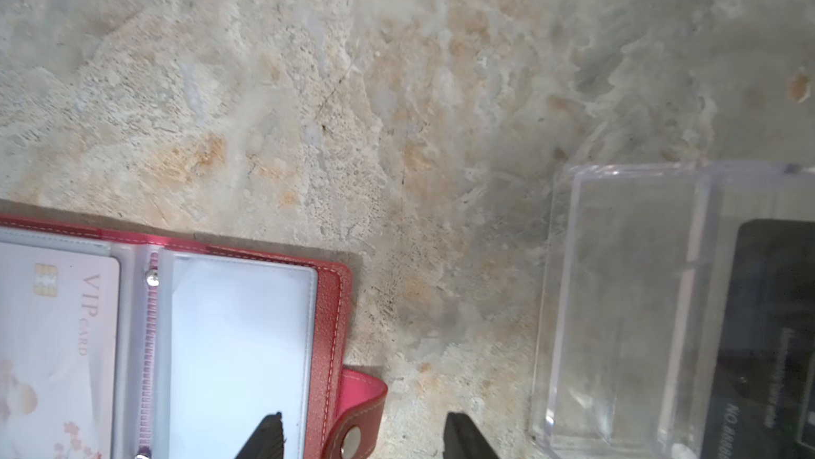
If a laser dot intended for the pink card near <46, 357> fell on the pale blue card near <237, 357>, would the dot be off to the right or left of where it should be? right
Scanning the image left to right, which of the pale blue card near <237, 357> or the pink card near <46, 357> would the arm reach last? the pale blue card
